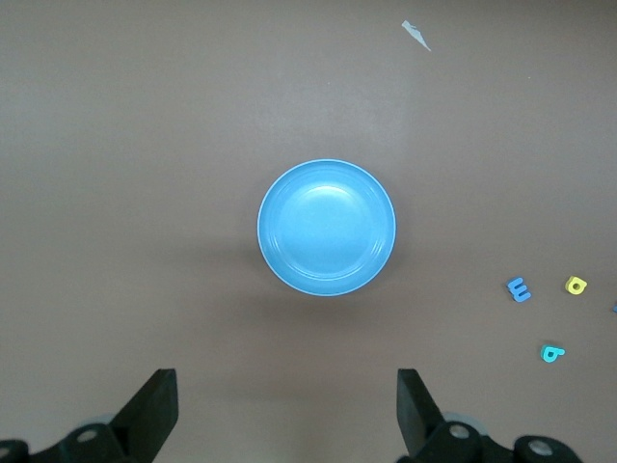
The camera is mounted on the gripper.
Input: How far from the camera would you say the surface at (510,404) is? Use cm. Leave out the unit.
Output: 60.2
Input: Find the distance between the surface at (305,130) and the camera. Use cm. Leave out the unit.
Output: 53.5
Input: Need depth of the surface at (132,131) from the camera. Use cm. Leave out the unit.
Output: 53.7
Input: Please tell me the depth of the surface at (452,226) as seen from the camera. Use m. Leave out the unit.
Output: 0.555
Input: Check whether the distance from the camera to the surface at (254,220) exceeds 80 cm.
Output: Nope.
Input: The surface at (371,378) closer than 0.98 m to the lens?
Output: Yep.
